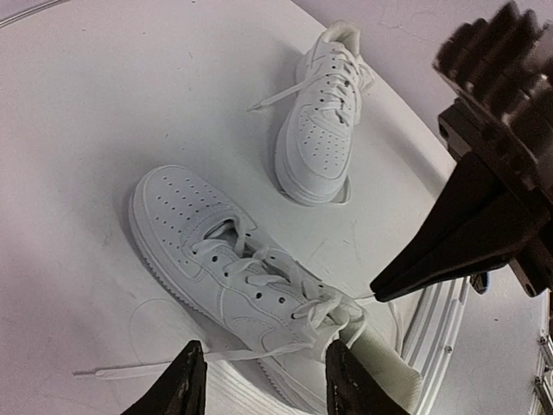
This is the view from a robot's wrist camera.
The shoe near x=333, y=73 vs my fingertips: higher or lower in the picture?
higher
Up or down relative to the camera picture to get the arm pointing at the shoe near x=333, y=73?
up
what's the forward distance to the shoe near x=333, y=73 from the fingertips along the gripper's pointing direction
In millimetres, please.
293
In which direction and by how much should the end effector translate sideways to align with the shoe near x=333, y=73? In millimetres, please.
right: 74
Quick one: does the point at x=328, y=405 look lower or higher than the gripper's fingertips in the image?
lower
